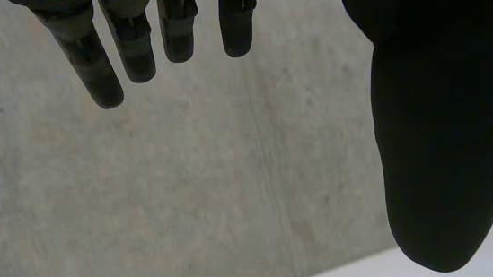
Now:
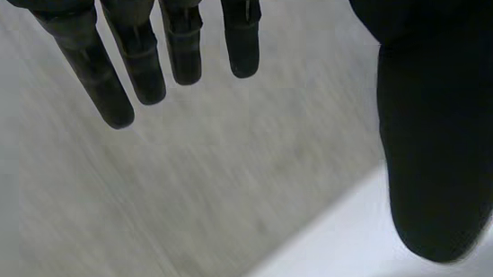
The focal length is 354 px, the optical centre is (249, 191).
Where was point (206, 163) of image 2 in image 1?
[352, 143]
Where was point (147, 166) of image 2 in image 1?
[298, 129]
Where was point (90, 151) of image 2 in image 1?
[254, 101]
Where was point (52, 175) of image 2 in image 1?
[218, 113]
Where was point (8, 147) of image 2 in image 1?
[192, 78]
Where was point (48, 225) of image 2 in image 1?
[203, 155]
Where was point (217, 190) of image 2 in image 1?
[353, 171]
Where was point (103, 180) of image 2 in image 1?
[257, 130]
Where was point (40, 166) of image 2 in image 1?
[211, 102]
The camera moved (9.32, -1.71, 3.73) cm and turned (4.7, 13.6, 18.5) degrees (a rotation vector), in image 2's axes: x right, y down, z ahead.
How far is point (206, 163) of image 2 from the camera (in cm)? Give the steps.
In image 1: (352, 143)
Lens distortion: small
Corrected for the turn = (352, 143) rotated by (-4.7, -13.6, -18.5) degrees = (251, 157)
Shift in x = 251 - 206 = 45 px
Pixels from centre = 251 - 249 = 2 px
Depth = (focal length × move right - pixels from centre × move ahead) / shift = (354 × 9.32 - 2 × 3.73) / 45 = (3299.28 - 7.46) / 45 = 3291.82 / 45 = 73.2 cm
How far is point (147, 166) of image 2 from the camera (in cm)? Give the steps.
In image 1: (298, 129)
Lens distortion: small
Corrected for the turn = (298, 129) rotated by (-4.7, -13.6, -18.5) degrees = (197, 159)
Shift in x = 197 - 147 = 50 px
Pixels from centre = 197 - 249 = -52 px
Depth = (focal length × move right - pixels from centre × move ahead) / shift = (354 × 9.32 - (-52) × 3.73) / 50 = (3299.28 - (-193.96)) / 50 = 3493.24 / 50 = 69.9 cm
